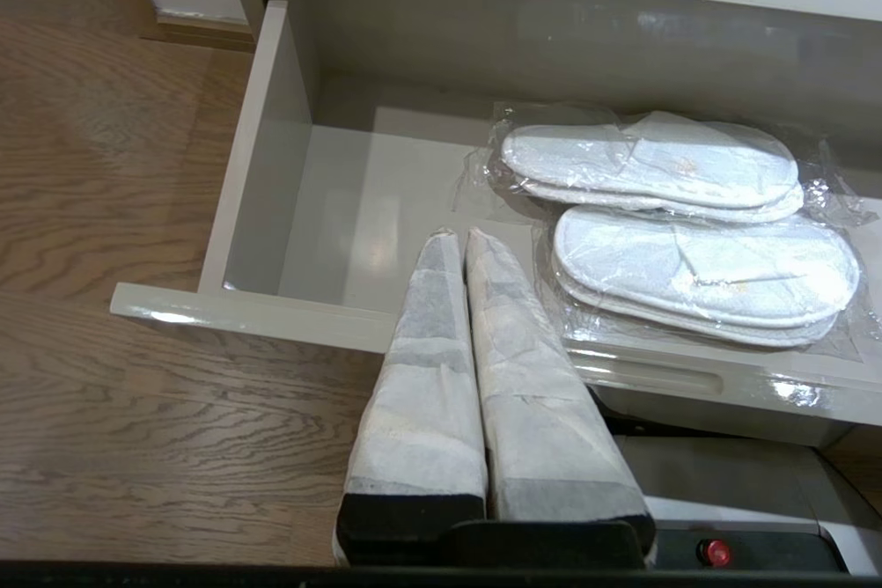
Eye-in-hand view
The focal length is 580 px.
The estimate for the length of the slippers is 266 millimeters.
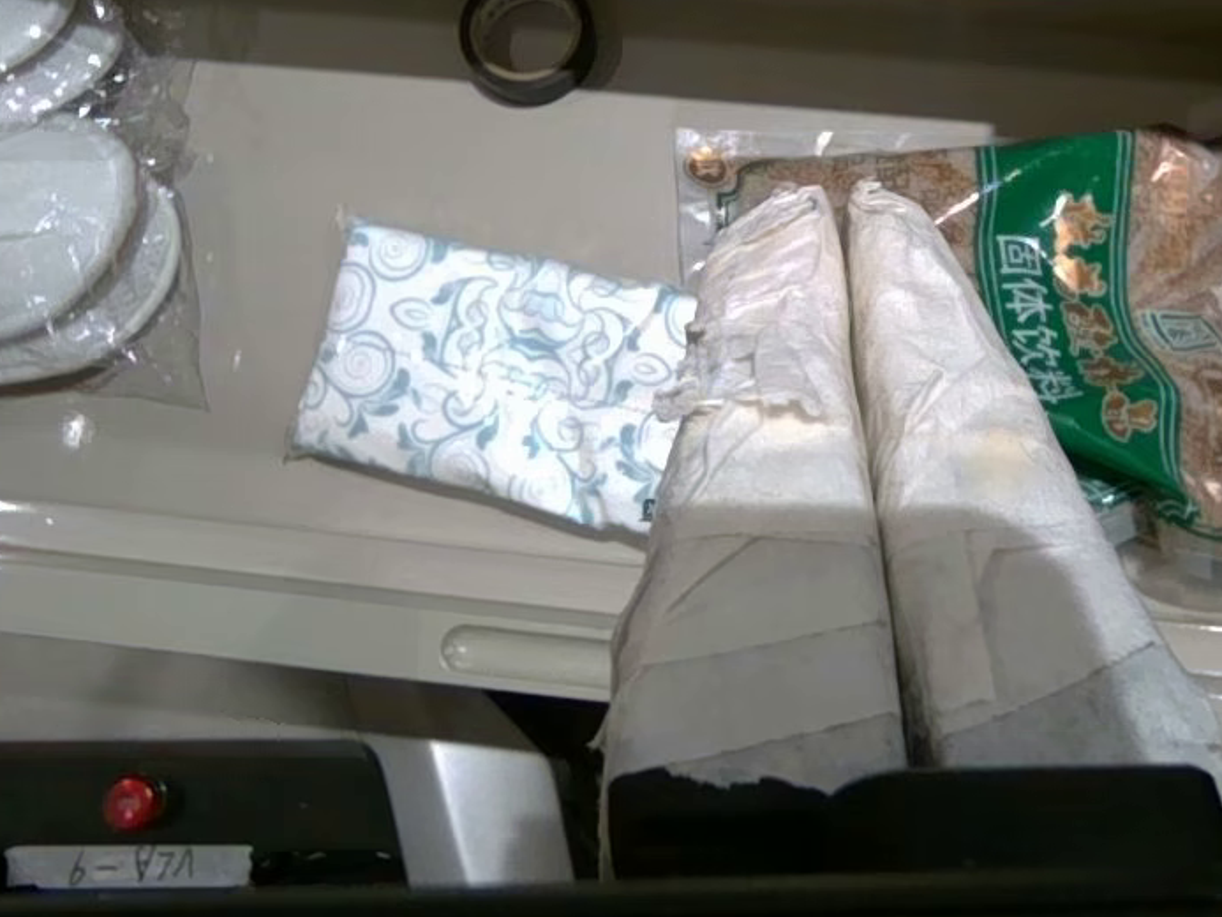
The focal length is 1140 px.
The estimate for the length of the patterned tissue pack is 148 millimeters.
